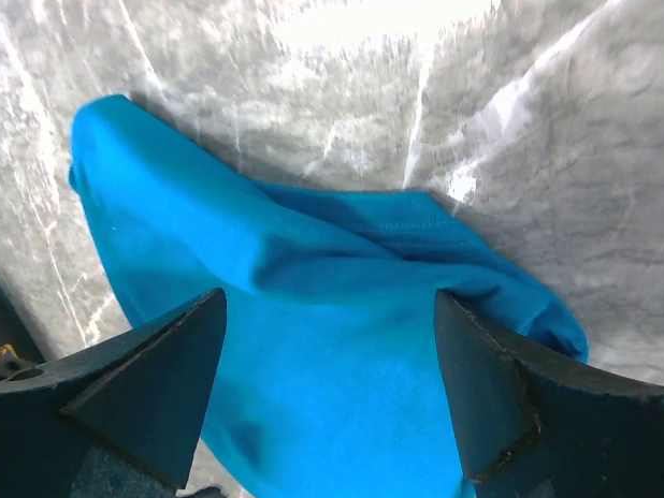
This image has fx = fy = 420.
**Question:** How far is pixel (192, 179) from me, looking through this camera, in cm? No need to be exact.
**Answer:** 17

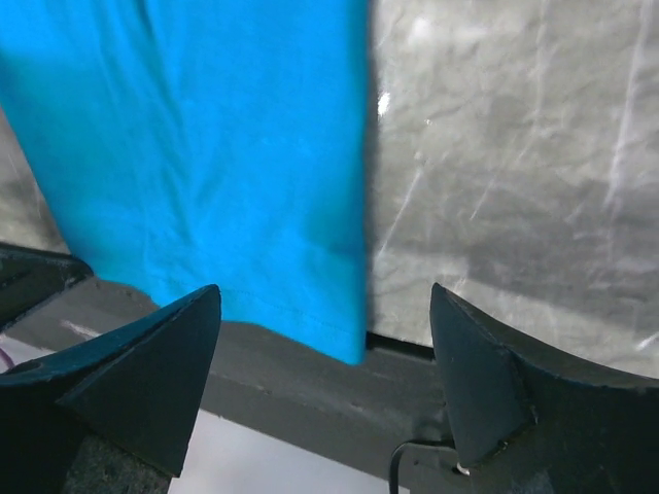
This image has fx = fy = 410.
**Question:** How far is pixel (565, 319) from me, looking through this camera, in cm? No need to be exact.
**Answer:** 15

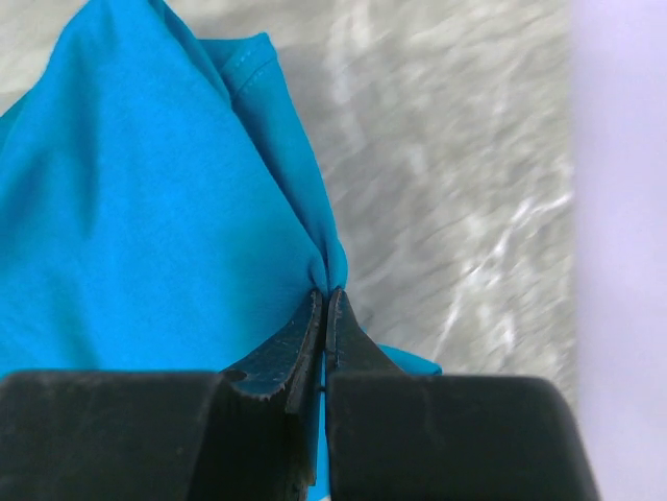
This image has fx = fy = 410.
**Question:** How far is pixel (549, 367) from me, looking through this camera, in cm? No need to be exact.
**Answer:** 30

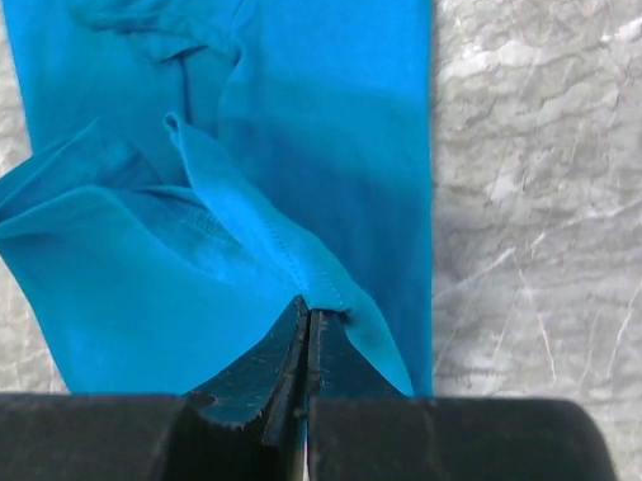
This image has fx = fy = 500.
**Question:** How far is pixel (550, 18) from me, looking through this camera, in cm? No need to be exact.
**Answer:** 20

